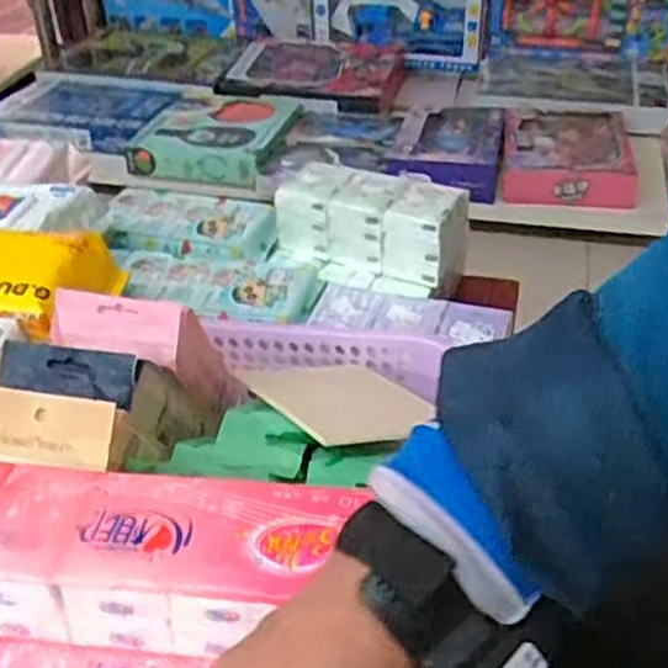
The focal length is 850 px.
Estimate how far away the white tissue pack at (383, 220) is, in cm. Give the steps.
Edge pixels: (275, 214), (466, 242)
Actual size ≈ 17.7 cm
Size in the image = √((466 - 275)² + (242 - 214)²) = 193 px
Distance from the camera = focal length × actual size / size in the image = 850 × 17.7 / 193 = 78.0 cm
